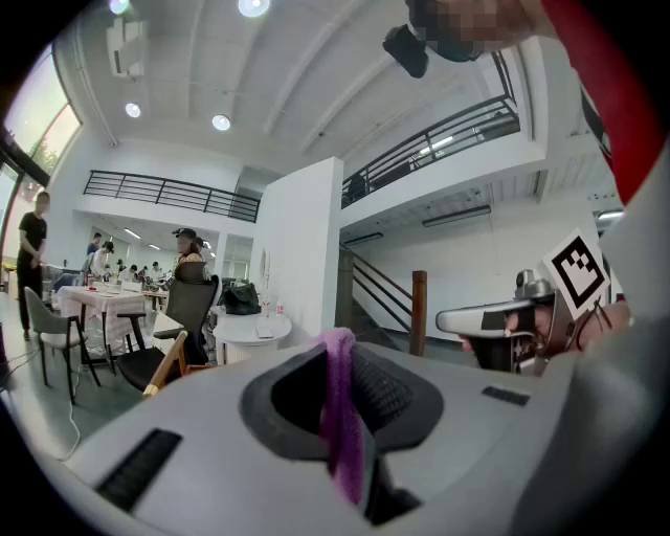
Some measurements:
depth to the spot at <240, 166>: 3.973 metres
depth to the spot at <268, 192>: 3.462 metres
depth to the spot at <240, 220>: 3.908 metres
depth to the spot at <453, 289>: 2.411 metres
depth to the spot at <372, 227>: 3.588 metres
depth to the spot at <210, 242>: 3.814 metres
